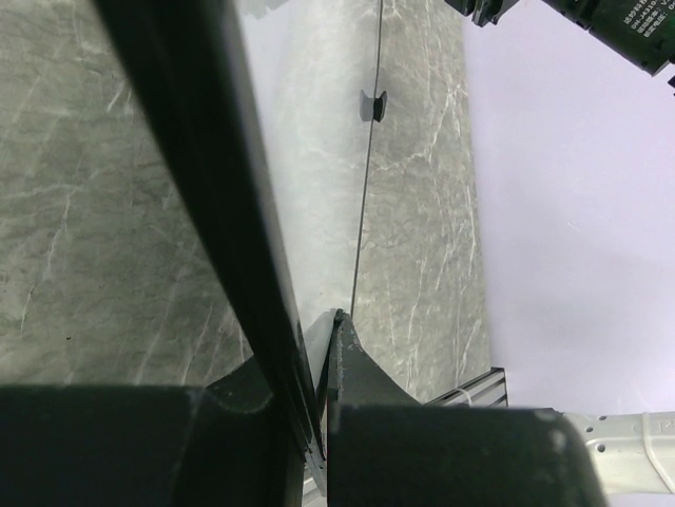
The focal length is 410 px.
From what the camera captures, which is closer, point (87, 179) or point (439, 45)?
point (87, 179)

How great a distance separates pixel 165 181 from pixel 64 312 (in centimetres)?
9.8

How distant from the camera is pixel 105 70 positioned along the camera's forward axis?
9.48 inches

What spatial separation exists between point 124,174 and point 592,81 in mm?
721

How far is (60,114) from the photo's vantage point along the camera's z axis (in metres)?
0.22

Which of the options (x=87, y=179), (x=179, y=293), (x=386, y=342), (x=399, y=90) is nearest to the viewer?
(x=87, y=179)

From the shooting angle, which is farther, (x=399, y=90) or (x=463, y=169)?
(x=463, y=169)

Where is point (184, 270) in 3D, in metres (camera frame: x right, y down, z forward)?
(-0.099, 0.009, 0.269)

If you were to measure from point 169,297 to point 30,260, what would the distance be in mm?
77

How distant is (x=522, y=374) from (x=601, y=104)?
465mm

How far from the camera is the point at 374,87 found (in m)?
0.48

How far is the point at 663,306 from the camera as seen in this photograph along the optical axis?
1.953 ft

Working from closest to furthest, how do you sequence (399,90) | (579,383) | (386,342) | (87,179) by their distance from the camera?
1. (87,179)
2. (386,342)
3. (399,90)
4. (579,383)

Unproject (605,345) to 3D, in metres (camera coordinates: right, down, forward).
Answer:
(0.423, 0.140, 0.640)

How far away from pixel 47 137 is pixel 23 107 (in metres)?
0.02

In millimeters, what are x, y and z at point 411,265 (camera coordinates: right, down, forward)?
(94, 11, 510)

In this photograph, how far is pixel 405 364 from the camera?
476 millimetres

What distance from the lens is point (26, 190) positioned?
0.673 ft

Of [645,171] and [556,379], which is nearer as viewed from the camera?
[645,171]

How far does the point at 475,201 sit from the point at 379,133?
310mm

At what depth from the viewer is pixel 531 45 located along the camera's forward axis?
28.49 inches

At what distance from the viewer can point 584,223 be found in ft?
2.17

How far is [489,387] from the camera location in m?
0.68
